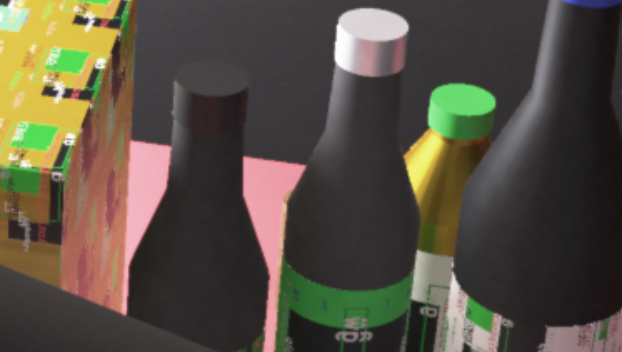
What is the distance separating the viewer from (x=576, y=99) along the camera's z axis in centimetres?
94.1

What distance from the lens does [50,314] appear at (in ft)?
2.27

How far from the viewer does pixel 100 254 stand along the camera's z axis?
1063 millimetres

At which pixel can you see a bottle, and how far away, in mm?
(547, 237), 950 mm

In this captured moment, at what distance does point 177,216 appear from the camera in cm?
97.5

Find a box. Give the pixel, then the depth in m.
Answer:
(34,212), 0.941 m
